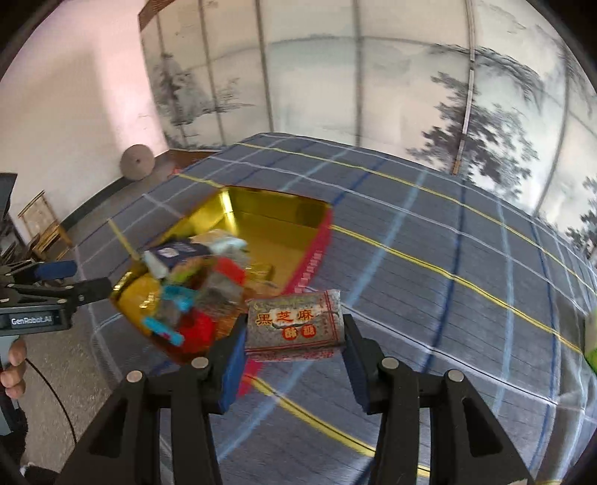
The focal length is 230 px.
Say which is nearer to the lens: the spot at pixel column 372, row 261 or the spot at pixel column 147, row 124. spot at pixel column 372, row 261
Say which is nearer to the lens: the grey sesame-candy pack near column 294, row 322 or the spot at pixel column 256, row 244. grey sesame-candy pack near column 294, row 322
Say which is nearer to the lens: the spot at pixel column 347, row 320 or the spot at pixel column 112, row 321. spot at pixel column 347, row 320
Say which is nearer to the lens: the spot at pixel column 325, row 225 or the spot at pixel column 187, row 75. spot at pixel column 325, row 225
